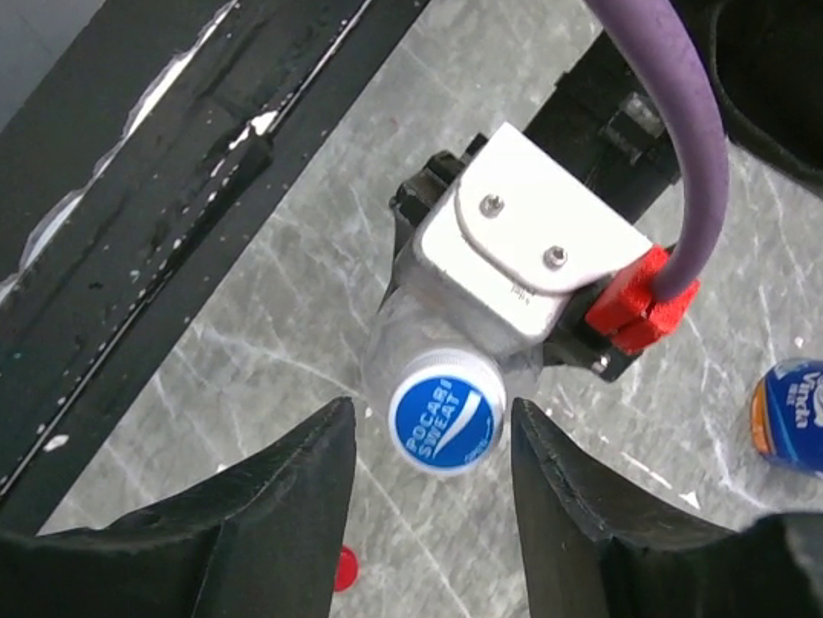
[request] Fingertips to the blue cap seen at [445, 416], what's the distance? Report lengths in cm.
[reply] 0.4
